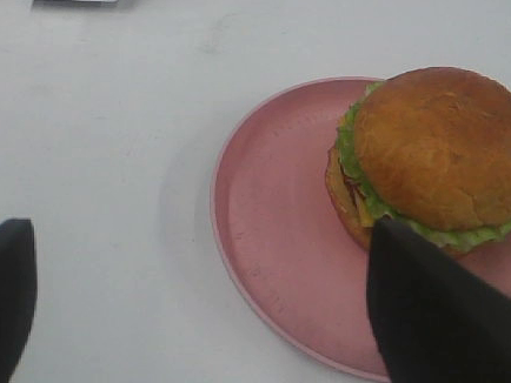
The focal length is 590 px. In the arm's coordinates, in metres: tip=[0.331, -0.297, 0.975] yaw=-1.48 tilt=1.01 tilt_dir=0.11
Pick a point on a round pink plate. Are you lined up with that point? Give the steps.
Round pink plate: at (274, 236)
Where the gripper would land if lowered vertically: below the picture
Error right in the picture ≈ 0.045 m
Error up in the picture ≈ 0.114 m
Picture right, in the arm's axes = (cos(yaw), sin(yaw)) = (cos(-1.48), sin(-1.48)) = (0.091, -0.996)
Picture up, in the arm's axes = (-sin(yaw), cos(yaw)) = (0.996, 0.091)
Move = error right × picture right + error up × picture up = 0.045 × (0.091, -0.996) + 0.114 × (0.996, 0.091) = (0.118, -0.034) m
Goal = tip + move = (0.331, -0.297) + (0.118, -0.034) = (0.449, -0.331) m
Length of the move = √(0.118² + (-0.034)²) = 0.123 m
Lined up (within 0.02 m)? 0.123 ≥ 0.02, so no
